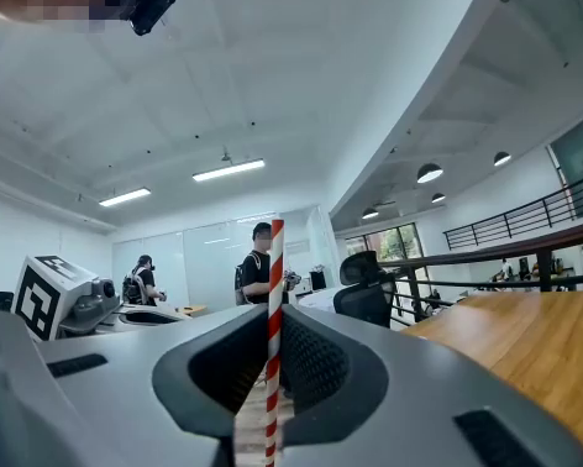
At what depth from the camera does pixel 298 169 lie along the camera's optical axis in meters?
4.224

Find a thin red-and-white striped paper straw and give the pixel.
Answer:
(273, 326)

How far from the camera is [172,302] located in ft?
12.303

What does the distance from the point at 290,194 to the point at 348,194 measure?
147.7cm

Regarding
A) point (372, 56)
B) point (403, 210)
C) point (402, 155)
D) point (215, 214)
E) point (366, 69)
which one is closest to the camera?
point (372, 56)

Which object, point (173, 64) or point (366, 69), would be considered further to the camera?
point (173, 64)

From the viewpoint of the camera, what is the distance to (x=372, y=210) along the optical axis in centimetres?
579.8

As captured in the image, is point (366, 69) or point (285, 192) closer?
point (366, 69)

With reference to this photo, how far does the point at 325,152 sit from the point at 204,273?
366.6 centimetres

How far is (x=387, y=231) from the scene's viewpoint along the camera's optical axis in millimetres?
6939

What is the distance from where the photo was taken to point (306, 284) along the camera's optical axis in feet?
14.055

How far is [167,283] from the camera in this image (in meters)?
3.807

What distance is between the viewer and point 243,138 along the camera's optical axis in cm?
328.3

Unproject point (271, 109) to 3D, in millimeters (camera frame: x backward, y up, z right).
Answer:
(-2820, 2144, -338)

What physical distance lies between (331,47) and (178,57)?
204.9 cm

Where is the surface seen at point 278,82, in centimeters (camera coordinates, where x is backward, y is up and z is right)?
(-232.1, 229.0, -17.6)

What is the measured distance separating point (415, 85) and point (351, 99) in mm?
1140

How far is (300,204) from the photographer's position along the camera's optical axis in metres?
4.140
